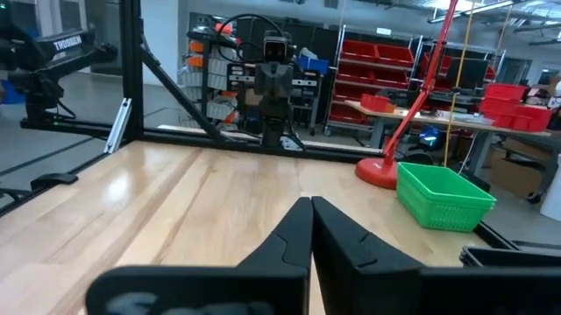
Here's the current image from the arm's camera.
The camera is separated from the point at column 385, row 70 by 3.49 m.
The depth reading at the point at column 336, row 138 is 3.54 m.
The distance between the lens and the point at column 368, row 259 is 0.06 m.
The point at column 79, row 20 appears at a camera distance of 3.84 m.
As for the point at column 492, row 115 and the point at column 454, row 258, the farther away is the point at column 492, row 115.
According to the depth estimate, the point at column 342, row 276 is 0.07 m from the camera.
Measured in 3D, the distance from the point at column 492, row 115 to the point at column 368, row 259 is 2.79 m.
